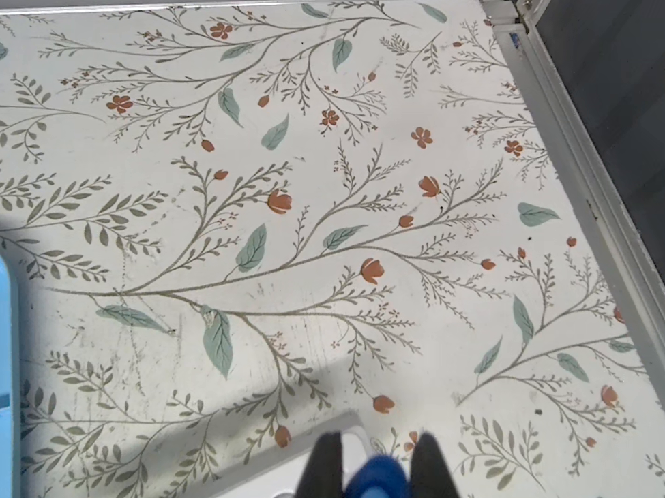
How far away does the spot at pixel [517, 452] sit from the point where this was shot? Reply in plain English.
I'd say 26.6 cm.
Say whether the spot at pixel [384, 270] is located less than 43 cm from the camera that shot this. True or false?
True.
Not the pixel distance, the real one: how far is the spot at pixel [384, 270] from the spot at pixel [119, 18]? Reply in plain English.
Best guess: 26.3 cm.
